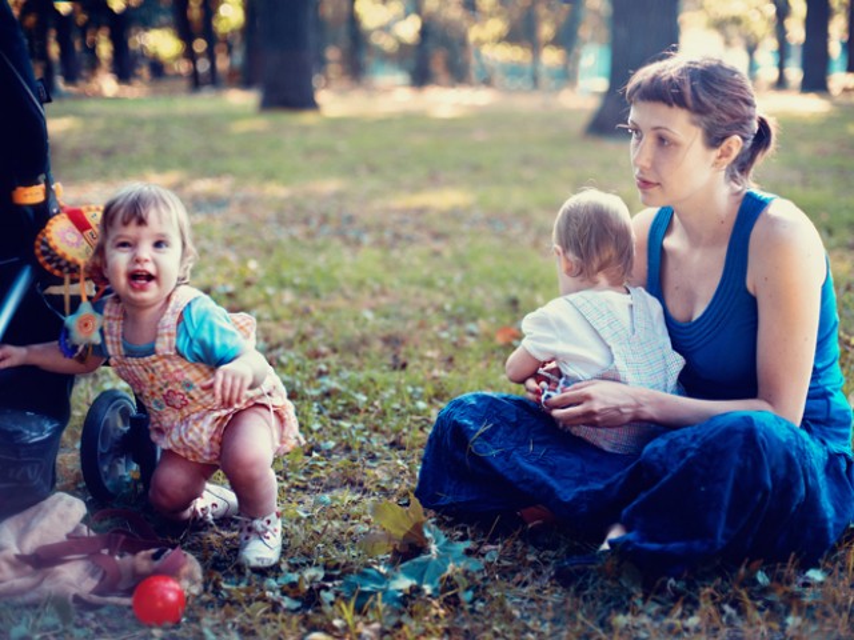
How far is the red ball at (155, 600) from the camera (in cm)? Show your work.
Edge pixels: (131, 600), (186, 600)
Real size: about 13.6 cm
Apparent size = 186 - 131 = 55 px
Focal length: about 950 px
Depth = focal length * real size / apparent size = 950 * 13.6 / 55 = 234.9 cm
